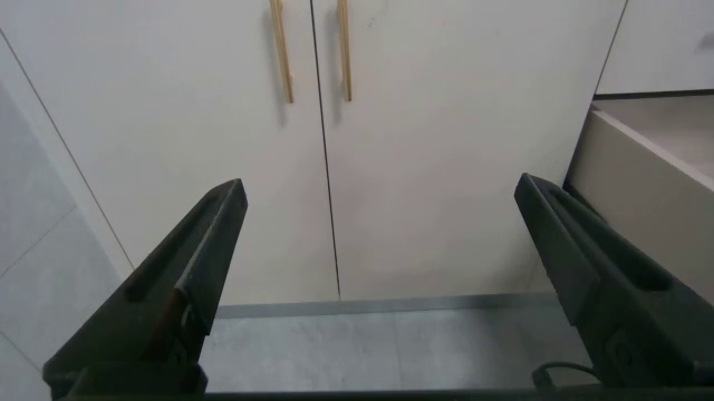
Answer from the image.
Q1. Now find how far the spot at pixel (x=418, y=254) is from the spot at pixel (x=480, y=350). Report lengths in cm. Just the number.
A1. 24.8

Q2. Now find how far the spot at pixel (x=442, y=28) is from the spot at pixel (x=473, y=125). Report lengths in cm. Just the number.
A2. 13.5

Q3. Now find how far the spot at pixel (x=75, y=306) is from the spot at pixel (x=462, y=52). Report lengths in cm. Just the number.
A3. 64.9

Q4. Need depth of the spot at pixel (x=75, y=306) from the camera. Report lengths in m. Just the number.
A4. 0.539

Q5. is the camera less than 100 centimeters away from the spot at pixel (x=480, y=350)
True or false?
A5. true

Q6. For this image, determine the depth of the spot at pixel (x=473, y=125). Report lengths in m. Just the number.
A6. 0.495

